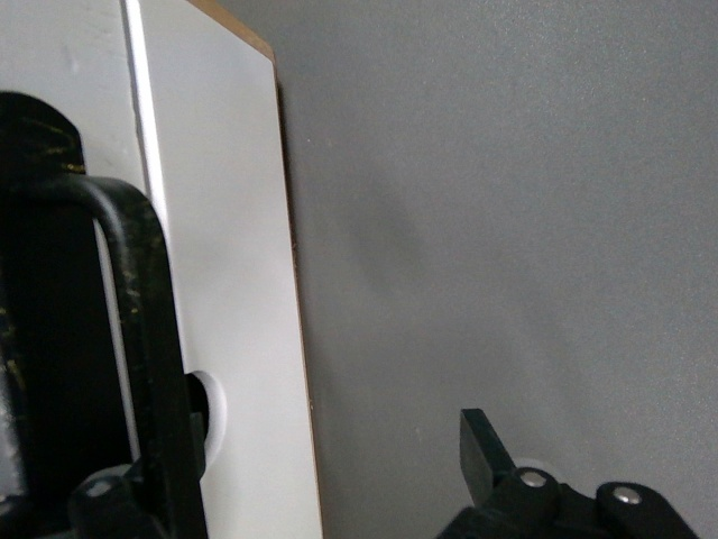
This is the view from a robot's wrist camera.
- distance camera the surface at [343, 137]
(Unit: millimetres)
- 245 millimetres
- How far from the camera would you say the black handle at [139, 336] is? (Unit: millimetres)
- 104 millimetres
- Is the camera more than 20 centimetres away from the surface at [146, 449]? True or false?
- False
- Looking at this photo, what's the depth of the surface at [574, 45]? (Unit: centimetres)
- 20.8 centimetres
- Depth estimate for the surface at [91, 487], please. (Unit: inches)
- 4.1 inches
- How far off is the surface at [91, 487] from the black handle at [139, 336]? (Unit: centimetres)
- 3.8 centimetres
